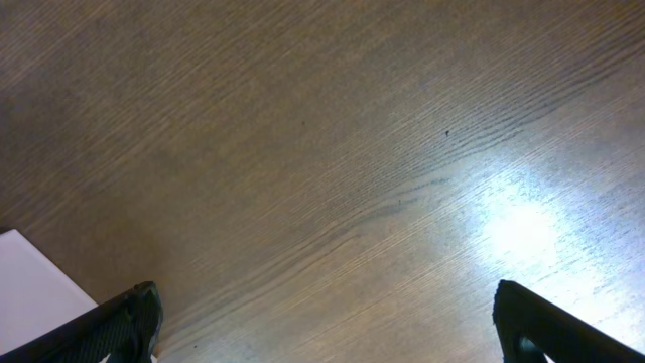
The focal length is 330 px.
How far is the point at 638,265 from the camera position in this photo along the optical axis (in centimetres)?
33.4

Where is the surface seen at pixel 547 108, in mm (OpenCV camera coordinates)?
(201, -63, 286)

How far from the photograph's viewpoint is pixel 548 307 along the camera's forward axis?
0.075 meters

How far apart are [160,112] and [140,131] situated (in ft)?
0.081

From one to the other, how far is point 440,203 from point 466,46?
137 mm

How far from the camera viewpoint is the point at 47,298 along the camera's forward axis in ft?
0.921

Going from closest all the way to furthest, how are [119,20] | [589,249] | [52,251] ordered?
[119,20] < [52,251] < [589,249]

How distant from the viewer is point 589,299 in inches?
13.49

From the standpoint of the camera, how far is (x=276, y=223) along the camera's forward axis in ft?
0.992

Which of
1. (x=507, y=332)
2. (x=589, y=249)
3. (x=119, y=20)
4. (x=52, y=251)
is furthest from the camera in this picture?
(x=589, y=249)

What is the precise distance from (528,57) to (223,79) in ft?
0.840

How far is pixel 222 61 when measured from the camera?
26.3 cm

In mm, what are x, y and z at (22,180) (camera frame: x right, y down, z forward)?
(-258, 1, 281)

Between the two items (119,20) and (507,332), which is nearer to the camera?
(507,332)

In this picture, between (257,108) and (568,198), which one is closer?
(257,108)

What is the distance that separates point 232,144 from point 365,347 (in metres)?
0.250

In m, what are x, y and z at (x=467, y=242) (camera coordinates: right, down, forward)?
(0.144, 0.061, 0.317)

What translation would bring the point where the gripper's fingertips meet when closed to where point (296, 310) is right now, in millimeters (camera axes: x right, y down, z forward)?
(-23, 96, 234)

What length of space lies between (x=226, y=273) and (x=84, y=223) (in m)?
0.135

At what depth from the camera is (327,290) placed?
324mm

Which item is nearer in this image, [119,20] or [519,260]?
[119,20]

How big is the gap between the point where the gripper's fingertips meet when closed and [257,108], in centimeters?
20.9

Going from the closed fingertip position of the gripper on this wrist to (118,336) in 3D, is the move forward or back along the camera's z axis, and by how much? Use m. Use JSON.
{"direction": "back", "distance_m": 0.019}

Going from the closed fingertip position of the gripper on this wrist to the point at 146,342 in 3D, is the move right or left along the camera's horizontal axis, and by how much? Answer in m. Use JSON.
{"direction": "left", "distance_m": 0.046}

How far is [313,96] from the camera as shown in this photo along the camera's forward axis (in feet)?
0.898

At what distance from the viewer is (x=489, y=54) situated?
0.271 m

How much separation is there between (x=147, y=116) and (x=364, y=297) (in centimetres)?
26.1
